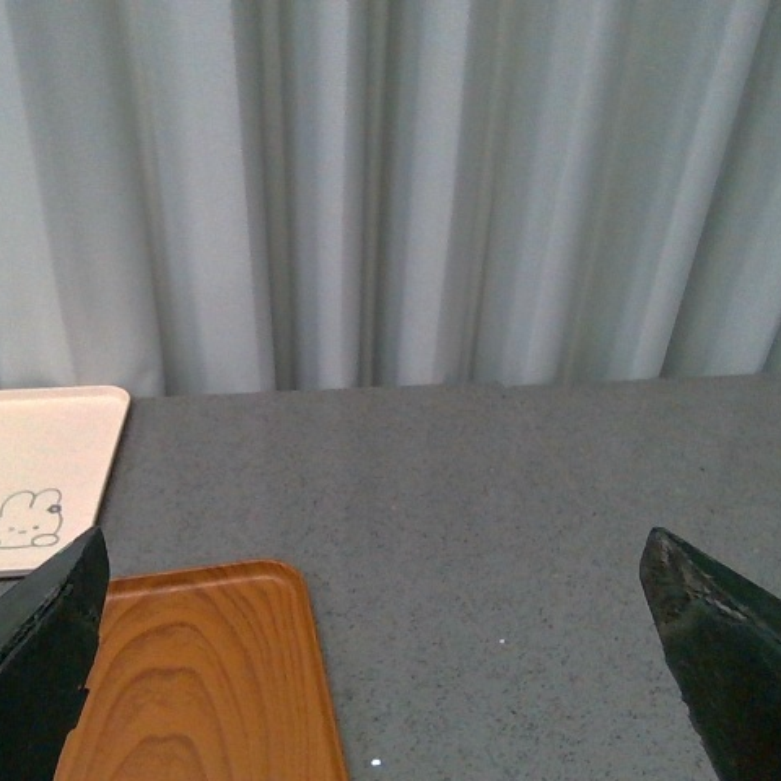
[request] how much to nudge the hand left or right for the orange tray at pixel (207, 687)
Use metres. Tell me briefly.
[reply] 0.070 metres to the left.
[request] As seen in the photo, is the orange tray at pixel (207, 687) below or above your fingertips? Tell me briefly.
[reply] In the photo, the orange tray at pixel (207, 687) is below the fingertips.
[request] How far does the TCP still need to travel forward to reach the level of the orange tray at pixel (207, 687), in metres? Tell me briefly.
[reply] Around 0.178 metres forward.
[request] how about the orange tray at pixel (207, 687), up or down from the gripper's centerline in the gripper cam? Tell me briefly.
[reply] Down, as the camera sees it.
